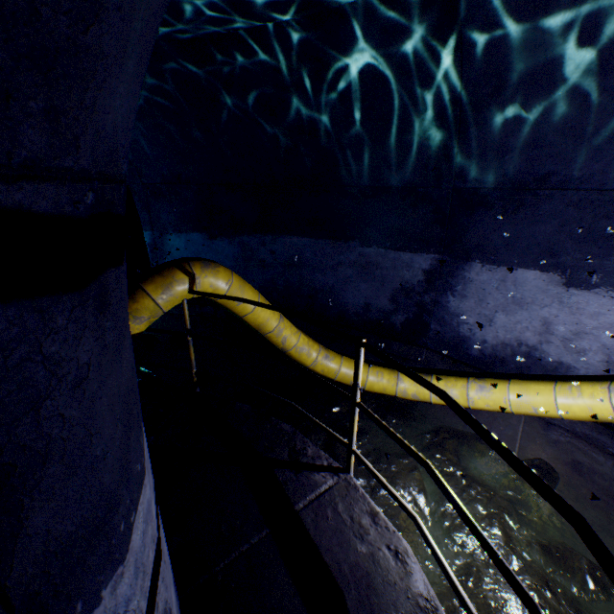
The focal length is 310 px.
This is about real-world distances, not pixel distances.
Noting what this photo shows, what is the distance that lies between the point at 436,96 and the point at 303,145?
2.01 metres

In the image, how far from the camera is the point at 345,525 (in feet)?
7.12

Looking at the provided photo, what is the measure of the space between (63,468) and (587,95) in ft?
14.2

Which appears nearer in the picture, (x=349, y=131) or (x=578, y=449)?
(x=578, y=449)

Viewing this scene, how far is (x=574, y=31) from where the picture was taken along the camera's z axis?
249 cm

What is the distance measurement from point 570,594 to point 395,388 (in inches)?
96.4

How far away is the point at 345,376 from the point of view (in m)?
4.62

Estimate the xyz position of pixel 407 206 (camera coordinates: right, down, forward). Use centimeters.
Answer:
(151, -151, 462)

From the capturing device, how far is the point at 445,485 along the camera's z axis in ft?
5.41

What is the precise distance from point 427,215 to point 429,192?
0.32 m

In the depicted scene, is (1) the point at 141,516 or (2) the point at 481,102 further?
(2) the point at 481,102

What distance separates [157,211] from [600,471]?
7.84 metres

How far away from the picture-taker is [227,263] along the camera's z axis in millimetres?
6430

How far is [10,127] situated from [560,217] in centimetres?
451

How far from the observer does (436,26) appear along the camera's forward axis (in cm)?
289

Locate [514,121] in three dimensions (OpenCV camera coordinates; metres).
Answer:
(2.22, -1.99, 3.29)

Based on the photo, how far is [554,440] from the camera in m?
3.72

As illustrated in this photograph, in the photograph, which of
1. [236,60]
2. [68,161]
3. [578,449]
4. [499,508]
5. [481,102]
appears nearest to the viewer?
[68,161]

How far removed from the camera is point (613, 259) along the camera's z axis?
3.20m

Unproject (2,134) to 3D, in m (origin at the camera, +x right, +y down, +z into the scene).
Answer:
(-0.37, -0.21, 0.38)

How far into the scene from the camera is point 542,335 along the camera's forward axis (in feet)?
12.8

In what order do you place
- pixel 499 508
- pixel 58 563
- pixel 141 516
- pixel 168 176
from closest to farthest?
pixel 58 563 → pixel 141 516 → pixel 499 508 → pixel 168 176

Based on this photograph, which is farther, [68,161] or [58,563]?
[58,563]
